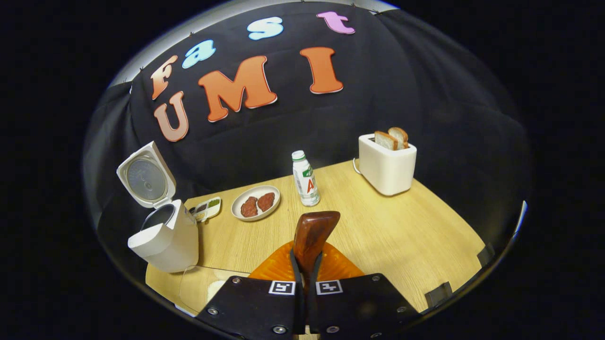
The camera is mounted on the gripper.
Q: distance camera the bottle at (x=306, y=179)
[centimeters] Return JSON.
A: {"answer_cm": 40.4}
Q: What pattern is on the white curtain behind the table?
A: The curtain is black and plain
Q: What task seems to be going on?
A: Handling breakfast items with a gripper
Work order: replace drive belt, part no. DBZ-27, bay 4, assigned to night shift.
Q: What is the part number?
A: DBZ-27
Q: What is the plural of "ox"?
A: Oxen
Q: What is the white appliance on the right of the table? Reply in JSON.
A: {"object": "toaster"}
